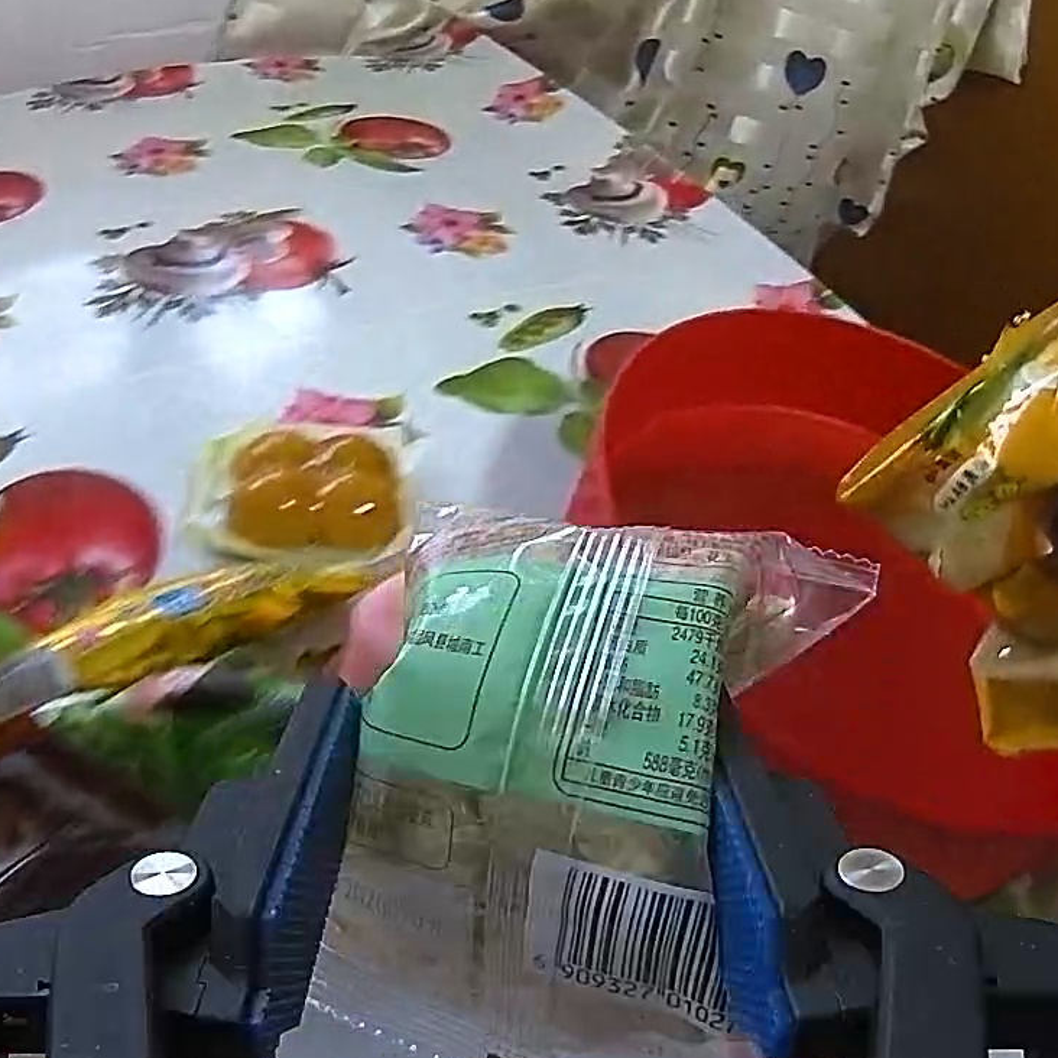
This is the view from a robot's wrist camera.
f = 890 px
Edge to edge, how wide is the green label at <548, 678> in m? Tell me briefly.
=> Around 0.041 m across.
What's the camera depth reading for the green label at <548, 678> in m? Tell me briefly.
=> Close to 0.103 m.
